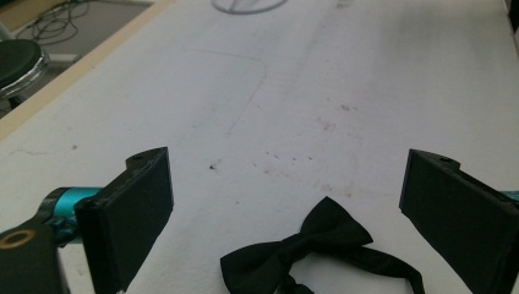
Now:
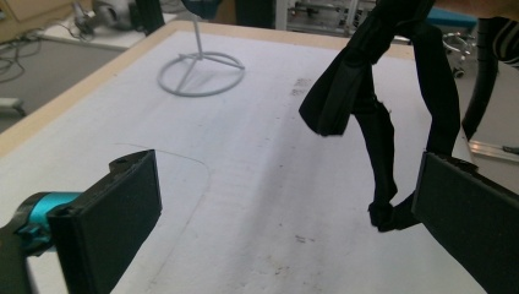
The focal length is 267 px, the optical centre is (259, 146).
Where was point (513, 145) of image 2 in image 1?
out of view
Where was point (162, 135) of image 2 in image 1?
[222, 42]
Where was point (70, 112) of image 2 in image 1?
[142, 29]
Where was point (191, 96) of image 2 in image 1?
[244, 13]
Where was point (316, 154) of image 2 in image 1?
[359, 52]
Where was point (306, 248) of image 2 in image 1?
[350, 113]
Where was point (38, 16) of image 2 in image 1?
out of view
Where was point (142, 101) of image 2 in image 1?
[201, 19]
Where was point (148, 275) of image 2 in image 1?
[224, 129]
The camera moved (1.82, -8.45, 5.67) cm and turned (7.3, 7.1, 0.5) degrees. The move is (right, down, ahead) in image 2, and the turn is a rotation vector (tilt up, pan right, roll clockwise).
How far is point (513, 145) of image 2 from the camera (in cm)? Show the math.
In image 1: out of view, so can't triangulate
Estimated depth ≈ 111.3 cm
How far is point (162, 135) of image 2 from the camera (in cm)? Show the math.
In image 1: (222, 42)
Lens distortion: small
Corrected for the turn = (222, 42) rotated by (-7.3, -7.1, -0.5) degrees = (189, 78)
Shift in y = 78 − 135 = -57 px
Pixels from centre = 78 − 146 = -68 px
Depth = (focal length × move down − pixels from centre × move ahead) / shift = (267 × (-8.45) − (-68) × 5.67) / (-57) = (-2256.15 − (-385.56)) / (-57) = -1870.59 / (-57) = 32.8 cm
